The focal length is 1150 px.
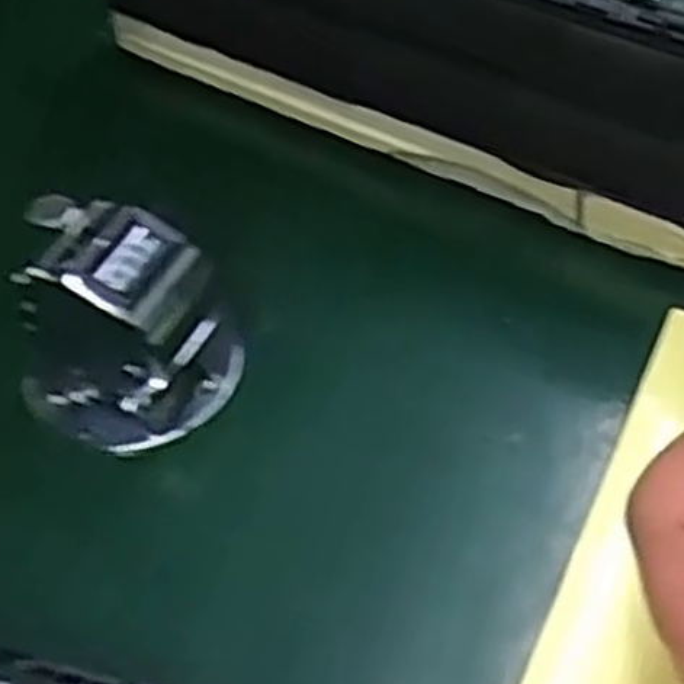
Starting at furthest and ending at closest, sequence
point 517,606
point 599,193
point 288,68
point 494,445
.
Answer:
point 288,68
point 599,193
point 494,445
point 517,606

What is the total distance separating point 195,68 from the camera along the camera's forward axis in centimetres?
40.5

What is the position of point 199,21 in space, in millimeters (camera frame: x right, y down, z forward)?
(-48, -109, 390)

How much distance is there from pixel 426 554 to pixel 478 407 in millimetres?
46

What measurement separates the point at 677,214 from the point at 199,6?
174 mm

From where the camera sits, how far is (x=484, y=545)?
286 mm

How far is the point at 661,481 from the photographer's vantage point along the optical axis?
0.23 m

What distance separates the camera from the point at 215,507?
0.31 m

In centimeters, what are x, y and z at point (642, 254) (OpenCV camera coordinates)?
(9.1, -2.6, 34.1)

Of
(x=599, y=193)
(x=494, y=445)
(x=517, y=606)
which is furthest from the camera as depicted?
(x=599, y=193)

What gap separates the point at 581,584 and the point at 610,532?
0.051 feet

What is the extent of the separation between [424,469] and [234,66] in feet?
0.55

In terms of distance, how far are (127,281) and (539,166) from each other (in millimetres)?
128

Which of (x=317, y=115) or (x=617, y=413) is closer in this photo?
(x=617, y=413)

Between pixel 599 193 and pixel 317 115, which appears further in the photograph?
pixel 317 115

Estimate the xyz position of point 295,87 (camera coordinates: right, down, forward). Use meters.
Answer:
(-0.016, -0.085, 0.384)

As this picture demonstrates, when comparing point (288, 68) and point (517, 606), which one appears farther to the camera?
point (288, 68)

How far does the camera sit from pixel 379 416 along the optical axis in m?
0.32

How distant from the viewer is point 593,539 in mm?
293

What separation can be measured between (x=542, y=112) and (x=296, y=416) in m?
0.11

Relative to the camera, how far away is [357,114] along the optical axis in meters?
0.38

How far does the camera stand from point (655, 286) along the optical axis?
343mm

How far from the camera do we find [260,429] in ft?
1.05
